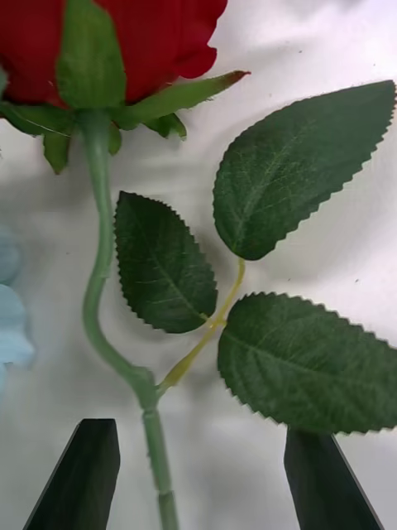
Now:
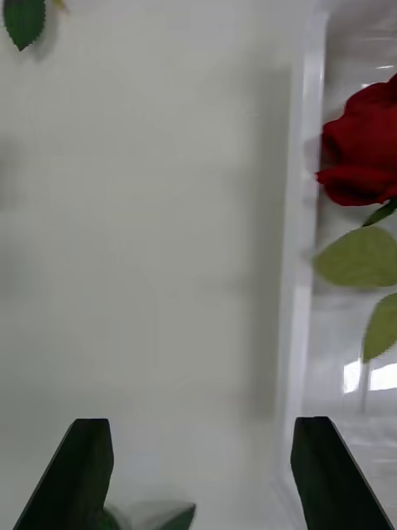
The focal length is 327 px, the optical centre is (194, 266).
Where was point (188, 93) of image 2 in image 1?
out of view
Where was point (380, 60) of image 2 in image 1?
out of view
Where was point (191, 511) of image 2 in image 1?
out of view
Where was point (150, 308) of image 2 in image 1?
out of view
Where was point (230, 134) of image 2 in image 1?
out of view
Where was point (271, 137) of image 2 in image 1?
out of view
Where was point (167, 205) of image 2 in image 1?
out of view
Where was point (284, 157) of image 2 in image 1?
out of view
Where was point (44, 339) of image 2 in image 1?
out of view
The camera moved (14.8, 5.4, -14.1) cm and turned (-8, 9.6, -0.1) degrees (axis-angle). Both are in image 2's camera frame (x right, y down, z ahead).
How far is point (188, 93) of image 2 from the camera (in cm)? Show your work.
In image 1: out of view, so can't triangulate
Estimated depth: about 23.6 cm
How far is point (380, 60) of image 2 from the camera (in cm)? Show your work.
In image 1: out of view, so can't triangulate
Estimated depth: about 22.2 cm
